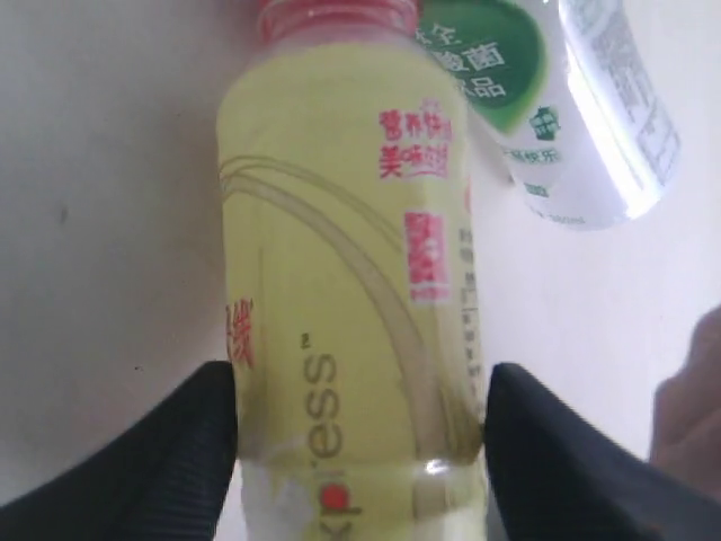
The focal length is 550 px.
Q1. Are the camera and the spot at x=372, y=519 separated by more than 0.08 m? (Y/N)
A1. Y

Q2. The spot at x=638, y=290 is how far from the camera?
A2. About 0.380 m from the camera.

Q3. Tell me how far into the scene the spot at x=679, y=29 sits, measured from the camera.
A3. The spot at x=679, y=29 sits about 0.358 m away.

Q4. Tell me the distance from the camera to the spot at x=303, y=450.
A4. Around 0.105 m.

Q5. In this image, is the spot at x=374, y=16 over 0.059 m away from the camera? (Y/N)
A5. Y

